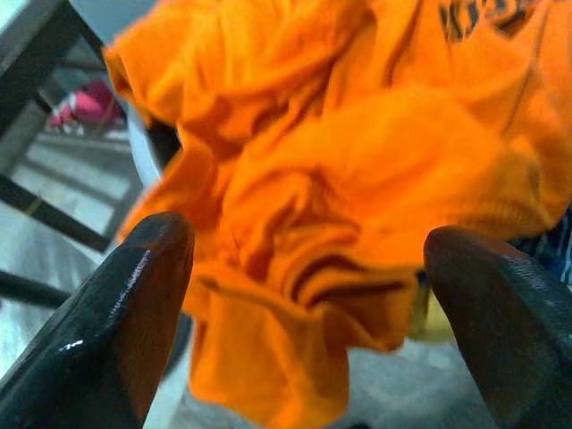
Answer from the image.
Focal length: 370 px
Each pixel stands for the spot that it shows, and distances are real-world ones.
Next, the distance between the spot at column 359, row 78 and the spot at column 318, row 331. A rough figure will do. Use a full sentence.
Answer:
From the spot at column 359, row 78 to the spot at column 318, row 331 it is 116 millimetres.
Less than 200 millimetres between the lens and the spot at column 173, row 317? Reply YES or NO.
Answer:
YES
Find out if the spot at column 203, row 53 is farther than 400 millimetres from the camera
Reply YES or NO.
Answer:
NO
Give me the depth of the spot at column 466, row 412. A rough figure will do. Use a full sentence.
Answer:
The estimated depth of the spot at column 466, row 412 from the camera is 642 millimetres.
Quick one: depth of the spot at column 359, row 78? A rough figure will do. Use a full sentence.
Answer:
From the lens, the spot at column 359, row 78 is about 171 millimetres away.
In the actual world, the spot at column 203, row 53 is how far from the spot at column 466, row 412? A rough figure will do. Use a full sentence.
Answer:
A straight line from the spot at column 203, row 53 to the spot at column 466, row 412 would be 725 millimetres long.
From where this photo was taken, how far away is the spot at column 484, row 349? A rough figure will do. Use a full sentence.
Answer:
As far as I can tell, the spot at column 484, row 349 is 76 millimetres from the camera.
